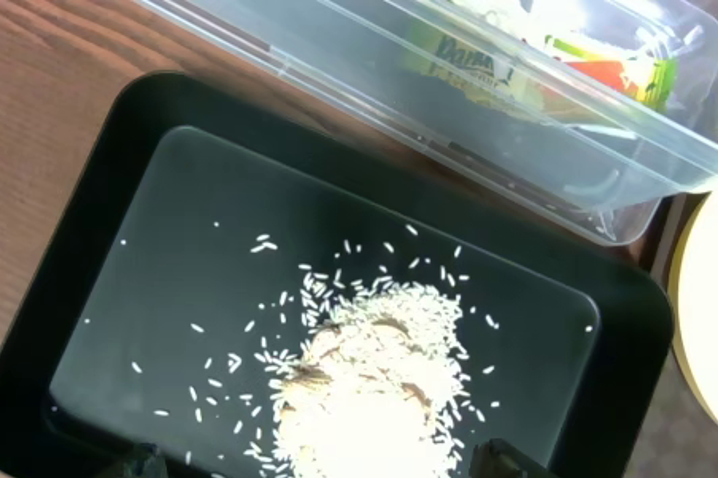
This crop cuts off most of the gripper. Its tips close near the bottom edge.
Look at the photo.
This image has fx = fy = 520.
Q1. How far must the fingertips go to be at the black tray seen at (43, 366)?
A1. 20.3 centimeters

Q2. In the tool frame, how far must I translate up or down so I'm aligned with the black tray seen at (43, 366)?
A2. 7.3 centimeters down

